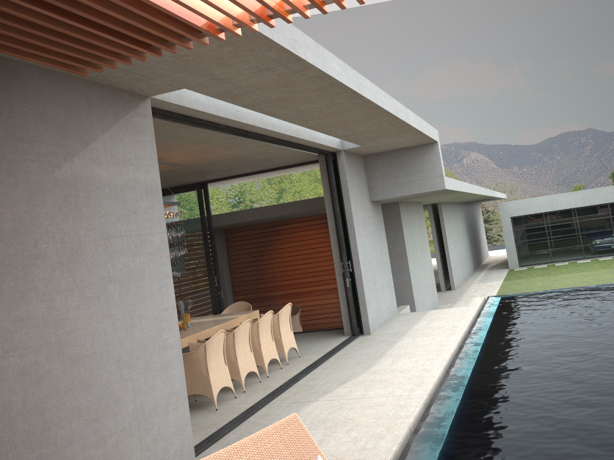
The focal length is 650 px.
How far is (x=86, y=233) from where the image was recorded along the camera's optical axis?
475 cm

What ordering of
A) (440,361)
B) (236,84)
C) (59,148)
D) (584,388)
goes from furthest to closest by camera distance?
(440,361), (584,388), (236,84), (59,148)

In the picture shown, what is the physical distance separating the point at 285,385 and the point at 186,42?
544 cm

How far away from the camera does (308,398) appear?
301 inches

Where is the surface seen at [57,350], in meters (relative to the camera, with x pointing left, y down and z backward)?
(1.63, 0.78, -4.36)

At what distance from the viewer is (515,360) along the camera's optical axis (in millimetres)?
7925

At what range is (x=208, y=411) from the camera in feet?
25.1

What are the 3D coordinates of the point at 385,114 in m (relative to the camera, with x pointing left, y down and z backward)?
(-1.04, -1.52, -8.42)

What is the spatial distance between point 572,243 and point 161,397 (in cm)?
2412

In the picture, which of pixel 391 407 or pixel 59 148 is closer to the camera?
pixel 59 148

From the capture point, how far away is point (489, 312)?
11955 millimetres

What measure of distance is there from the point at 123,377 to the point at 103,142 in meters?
1.79

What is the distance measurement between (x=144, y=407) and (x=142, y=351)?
0.42 metres

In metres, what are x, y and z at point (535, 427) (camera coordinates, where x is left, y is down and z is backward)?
(-1.89, 1.62, -5.48)

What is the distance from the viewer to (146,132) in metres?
5.65

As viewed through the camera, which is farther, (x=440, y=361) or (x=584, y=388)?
(x=440, y=361)

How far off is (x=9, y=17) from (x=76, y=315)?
2.15 m

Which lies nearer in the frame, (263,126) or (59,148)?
(59,148)

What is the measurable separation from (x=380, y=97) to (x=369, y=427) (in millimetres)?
3893

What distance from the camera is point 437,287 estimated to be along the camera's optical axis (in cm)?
2386

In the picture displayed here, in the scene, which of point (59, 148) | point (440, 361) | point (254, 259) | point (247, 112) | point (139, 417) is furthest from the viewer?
point (254, 259)

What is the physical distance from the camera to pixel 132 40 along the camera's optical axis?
3.75 meters

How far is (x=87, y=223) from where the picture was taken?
15.7 feet
